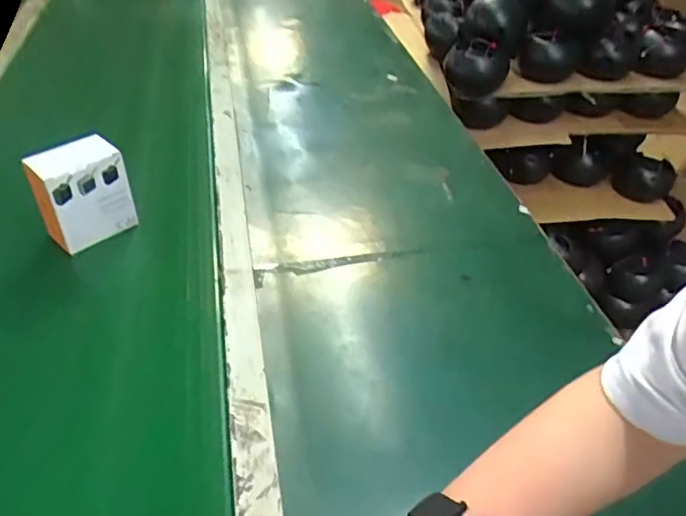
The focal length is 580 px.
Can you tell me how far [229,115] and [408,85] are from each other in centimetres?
32.8

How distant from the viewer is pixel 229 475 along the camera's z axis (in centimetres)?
51.5

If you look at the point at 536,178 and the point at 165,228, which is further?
the point at 536,178

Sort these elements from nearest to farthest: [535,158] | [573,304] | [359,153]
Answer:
[573,304]
[359,153]
[535,158]

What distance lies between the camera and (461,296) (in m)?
0.729

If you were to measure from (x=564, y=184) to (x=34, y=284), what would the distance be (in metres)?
1.124

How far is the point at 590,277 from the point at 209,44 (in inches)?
38.88

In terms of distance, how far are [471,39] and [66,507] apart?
1.034 metres

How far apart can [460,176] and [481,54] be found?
270 mm

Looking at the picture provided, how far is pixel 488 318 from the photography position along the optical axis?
73.1cm

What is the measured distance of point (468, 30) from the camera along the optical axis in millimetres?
1131

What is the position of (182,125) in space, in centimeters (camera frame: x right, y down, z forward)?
(-27.5, -22.7, 99.5)

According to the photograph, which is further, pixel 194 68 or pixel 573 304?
pixel 194 68

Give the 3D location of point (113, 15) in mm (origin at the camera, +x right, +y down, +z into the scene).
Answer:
(-494, -522, 1258)

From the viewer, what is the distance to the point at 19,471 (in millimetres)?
509

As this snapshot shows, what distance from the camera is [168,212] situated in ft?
2.647

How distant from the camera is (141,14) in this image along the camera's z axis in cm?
128.5

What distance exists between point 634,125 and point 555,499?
1.116 meters

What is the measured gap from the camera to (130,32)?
1264mm

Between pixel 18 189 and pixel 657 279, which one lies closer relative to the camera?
pixel 18 189

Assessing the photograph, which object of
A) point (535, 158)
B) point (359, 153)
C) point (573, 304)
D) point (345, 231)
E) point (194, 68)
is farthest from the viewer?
point (535, 158)

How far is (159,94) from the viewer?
3.562 feet

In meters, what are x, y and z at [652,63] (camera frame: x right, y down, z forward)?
(0.616, -0.387, 1.161)
